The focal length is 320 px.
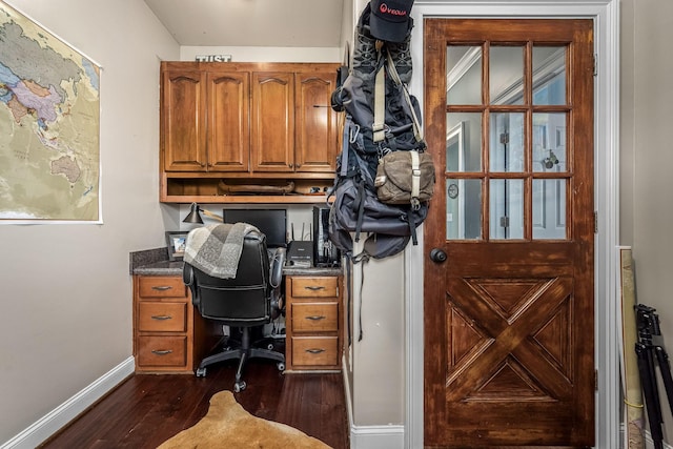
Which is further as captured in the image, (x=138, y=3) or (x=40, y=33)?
(x=138, y=3)

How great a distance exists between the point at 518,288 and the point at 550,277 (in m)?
0.17

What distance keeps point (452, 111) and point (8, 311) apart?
7.73 feet

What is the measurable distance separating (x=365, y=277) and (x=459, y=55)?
47.6 inches

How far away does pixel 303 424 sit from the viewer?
1.81 m

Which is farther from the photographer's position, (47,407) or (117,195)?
(117,195)

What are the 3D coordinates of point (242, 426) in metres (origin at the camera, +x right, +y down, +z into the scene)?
(-0.52, 1.12, 1.78)

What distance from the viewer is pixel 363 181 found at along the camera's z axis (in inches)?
57.9

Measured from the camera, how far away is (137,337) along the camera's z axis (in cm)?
241

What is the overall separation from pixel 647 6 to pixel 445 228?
132cm

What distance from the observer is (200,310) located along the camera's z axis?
90.0 inches

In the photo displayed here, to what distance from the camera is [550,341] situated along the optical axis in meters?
1.61

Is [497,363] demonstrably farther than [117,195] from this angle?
No

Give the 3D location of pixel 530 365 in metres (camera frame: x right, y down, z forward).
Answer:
(0.97, 0.71, 1.60)

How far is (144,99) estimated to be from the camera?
2615 millimetres

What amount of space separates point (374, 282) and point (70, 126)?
6.43 ft

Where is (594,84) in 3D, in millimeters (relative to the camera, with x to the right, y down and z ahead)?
(1277, -692, 1579)

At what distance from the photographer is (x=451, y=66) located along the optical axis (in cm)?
159

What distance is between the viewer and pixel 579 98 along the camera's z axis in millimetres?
1587

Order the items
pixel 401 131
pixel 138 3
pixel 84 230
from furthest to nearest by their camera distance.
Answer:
1. pixel 138 3
2. pixel 84 230
3. pixel 401 131

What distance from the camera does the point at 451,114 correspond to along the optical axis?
5.25ft

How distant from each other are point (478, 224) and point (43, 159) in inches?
90.7

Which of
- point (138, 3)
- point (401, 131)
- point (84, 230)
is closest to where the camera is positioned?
point (401, 131)
